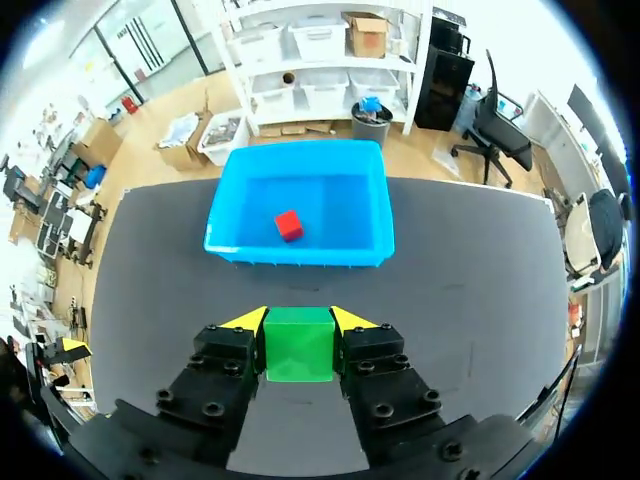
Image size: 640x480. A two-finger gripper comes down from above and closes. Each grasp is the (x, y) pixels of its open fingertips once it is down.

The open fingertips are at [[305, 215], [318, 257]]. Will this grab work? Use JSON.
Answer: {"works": false, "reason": "slips"}

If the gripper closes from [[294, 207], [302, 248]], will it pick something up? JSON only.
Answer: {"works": true}

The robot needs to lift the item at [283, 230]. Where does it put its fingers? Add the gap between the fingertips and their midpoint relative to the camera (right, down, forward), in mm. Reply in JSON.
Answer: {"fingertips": [[274, 236], [307, 222]], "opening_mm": 51, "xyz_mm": [-24, -6, 298]}

